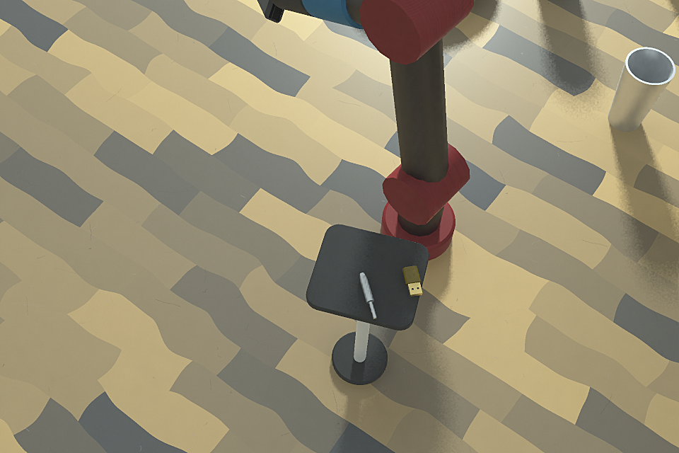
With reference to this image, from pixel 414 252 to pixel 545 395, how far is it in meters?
0.290

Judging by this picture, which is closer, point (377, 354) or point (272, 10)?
point (272, 10)

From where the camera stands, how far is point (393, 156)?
1.180 meters

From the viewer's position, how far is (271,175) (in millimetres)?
1160

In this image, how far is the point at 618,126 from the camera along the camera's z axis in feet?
3.954

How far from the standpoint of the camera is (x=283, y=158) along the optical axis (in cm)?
117.5

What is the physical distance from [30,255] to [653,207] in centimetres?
82.4

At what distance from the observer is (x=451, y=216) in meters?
1.091

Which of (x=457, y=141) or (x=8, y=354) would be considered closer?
(x=8, y=354)

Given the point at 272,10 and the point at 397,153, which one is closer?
the point at 272,10

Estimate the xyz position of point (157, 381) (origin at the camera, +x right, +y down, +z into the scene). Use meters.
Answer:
(-0.216, 0.184, 1.006)

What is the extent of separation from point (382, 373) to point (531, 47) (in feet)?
1.896

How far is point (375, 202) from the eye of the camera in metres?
1.141

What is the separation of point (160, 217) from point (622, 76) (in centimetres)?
64.6

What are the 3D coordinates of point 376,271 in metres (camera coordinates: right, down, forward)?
(0.037, 0.044, 0.837)

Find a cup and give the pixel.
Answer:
[637, 91]

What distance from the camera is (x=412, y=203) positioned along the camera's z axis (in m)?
0.993

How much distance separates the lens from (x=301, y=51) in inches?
50.24
